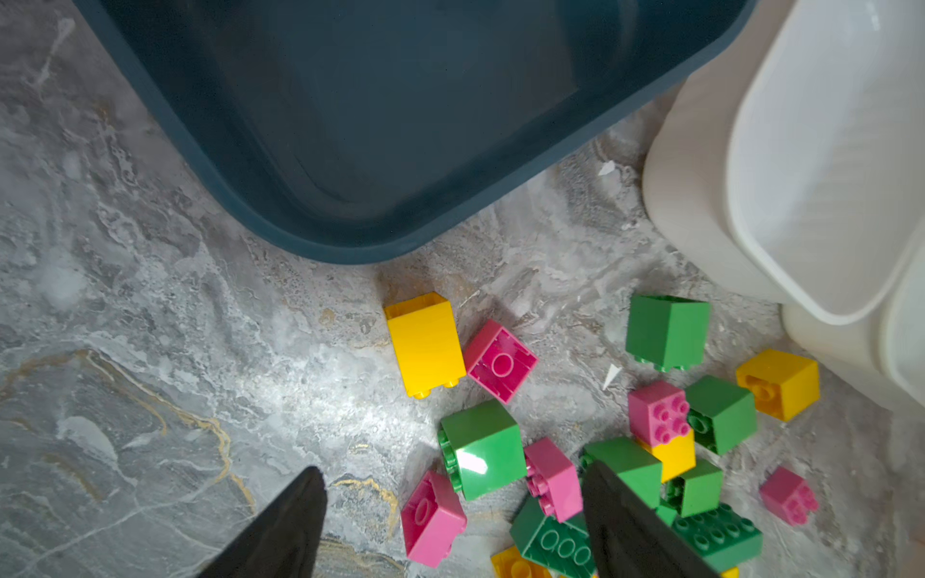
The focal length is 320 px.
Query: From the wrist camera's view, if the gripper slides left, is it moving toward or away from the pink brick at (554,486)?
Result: Away from.
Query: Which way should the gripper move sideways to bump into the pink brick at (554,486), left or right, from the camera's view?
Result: Right.
